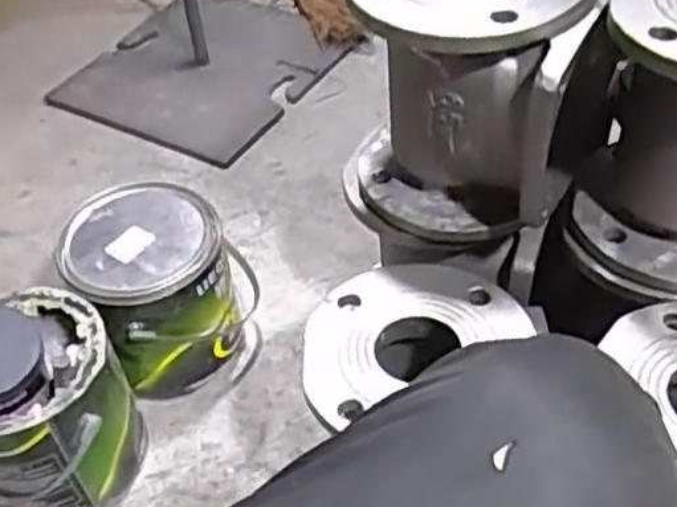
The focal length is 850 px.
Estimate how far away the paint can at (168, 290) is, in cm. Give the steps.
Edges: (102, 191), (217, 371)
Real span ≈ 21.3 cm
Span in the image = sqrt((217 - 102)^2 + (371 - 191)^2) = 214 px
Distance = focal length * real span / span in the image = 850 * 21.3 / 214 = 84.6 cm
